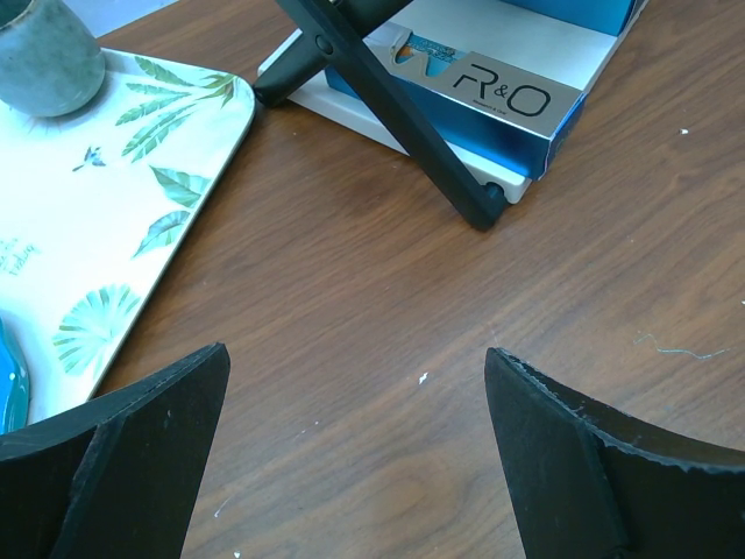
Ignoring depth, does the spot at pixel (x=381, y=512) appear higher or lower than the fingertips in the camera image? In the camera image, the spot at pixel (x=381, y=512) appears lower than the fingertips.
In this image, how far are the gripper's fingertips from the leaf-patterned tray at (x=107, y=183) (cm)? The leaf-patterned tray at (x=107, y=183) is 33.7 cm away.
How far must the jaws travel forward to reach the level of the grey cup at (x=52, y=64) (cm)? 29.8 cm or so.
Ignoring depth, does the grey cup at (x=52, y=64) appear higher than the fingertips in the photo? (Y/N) Y.
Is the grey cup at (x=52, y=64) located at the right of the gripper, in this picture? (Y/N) N.
